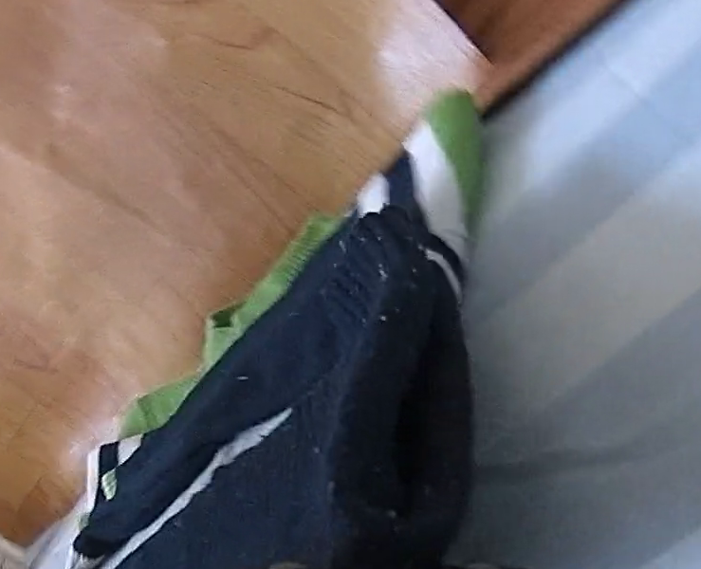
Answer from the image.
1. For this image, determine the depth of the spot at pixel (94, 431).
Approx. 634 millimeters
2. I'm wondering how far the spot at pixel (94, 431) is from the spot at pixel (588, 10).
Approx. 551 millimeters
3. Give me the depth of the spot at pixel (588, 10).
Approx. 410 millimeters
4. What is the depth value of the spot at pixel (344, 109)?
Approx. 470 millimeters
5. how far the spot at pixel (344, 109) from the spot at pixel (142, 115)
Approx. 148 millimeters
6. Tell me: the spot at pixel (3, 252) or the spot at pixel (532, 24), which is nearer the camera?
The spot at pixel (532, 24)
